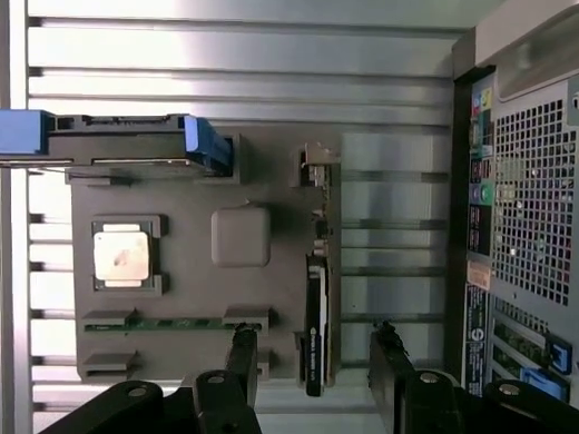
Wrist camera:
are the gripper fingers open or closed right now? Open, nothing between them
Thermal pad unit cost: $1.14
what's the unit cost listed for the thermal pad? The thermal pad is listed at $1.14 per unit.
Estimate the real-world distance between the case located at (542, 194) and the gpu located at (317, 305). Around 15.0 centimetres.
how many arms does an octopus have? An octopus has eight arms.
Please report the distance between the lens and the chip located at (123, 254). About 34.1 centimetres.
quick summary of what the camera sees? A robot gripper hangs over a dark grey holder of computer parts on a ridged metal surface, with a PC case on the right.
Which one is more distant from the lens: the stick located at (157, 325) or the gpu located at (317, 305)? I think the stick.
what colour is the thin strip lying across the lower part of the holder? The thin strip is green.
